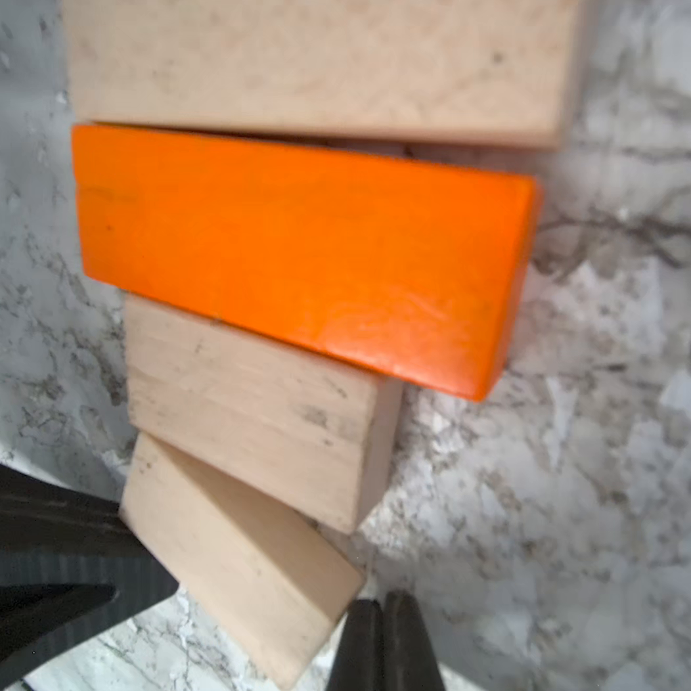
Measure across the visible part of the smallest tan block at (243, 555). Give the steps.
True size ≈ 5.8 cm
Endpoints: (135, 449), (327, 638)
Size in the image = sqrt((327 - 135)^2 + (638 - 449)^2) = 269 px
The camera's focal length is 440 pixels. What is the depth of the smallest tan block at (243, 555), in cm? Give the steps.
Distance = focal length * true size / size in the image = 440 * 5.8 / 269 = 9.5 cm
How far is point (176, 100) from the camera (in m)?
0.074
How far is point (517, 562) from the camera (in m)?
0.081
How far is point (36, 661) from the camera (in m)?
0.107
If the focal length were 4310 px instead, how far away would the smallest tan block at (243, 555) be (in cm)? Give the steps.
Distance = focal length * true size / size in the image = 4310 * 5.8 / 269 = 92.9 cm
